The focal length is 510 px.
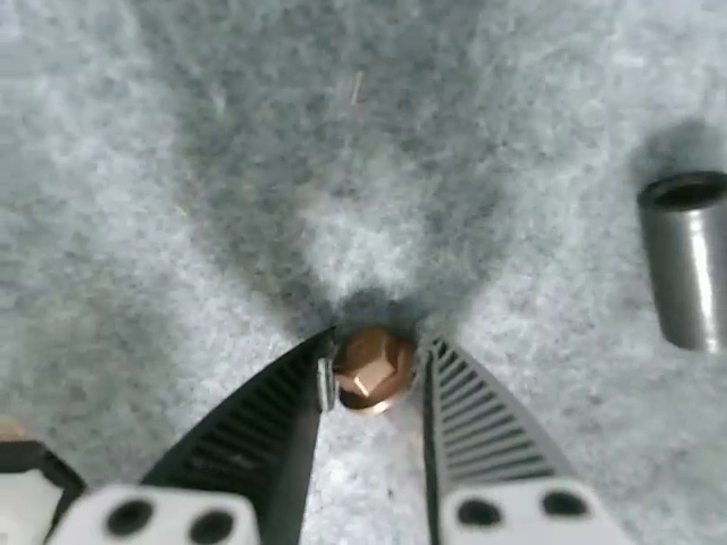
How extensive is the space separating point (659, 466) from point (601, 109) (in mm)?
94

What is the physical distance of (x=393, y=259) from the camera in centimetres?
10.9

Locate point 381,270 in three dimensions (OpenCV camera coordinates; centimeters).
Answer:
(0.4, 0.0, 11.0)

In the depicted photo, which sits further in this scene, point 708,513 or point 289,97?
point 708,513

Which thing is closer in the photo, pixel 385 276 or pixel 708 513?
pixel 385 276

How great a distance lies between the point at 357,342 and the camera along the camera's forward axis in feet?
0.379

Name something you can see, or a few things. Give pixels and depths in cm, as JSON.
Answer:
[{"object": "black cylindrical sleeve", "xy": [687, 273], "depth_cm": 10.7}, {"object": "grey felt tabletop", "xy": [205, 159], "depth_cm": 10.0}, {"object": "copper hex-head bolt", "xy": [366, 375], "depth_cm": 11.2}]

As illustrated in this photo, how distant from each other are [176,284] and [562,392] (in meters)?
0.093

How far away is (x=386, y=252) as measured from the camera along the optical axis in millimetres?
108

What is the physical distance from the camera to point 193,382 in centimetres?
12.1

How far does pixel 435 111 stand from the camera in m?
0.097

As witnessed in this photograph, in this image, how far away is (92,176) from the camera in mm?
100

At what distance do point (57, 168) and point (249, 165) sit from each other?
37 mm

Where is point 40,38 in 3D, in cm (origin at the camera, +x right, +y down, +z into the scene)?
(-5.7, -4.1, 9.0)

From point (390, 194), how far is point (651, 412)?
0.280 ft

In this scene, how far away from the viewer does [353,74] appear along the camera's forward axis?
9.4cm

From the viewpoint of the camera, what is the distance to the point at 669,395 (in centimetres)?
12.4
